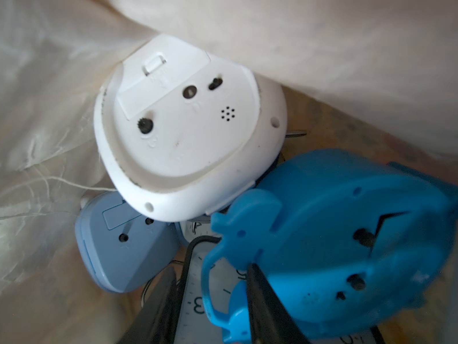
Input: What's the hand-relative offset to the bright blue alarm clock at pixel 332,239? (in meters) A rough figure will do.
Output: 0.06 m to the right / 0.02 m up / 0.00 m forward
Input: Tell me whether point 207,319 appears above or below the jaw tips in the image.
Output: Below
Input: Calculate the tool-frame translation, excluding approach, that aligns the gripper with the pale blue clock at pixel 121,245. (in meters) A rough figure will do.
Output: 0.08 m to the left / 0.05 m down
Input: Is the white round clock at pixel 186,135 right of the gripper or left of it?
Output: Left
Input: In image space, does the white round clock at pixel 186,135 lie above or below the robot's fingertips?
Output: Above
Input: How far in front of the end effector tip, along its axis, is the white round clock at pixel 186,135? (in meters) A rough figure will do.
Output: 0.03 m
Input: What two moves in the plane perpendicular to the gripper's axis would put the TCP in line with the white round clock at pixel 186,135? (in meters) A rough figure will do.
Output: 0.01 m to the left / 0.06 m up
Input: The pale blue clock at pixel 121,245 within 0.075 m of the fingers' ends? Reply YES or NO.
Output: NO
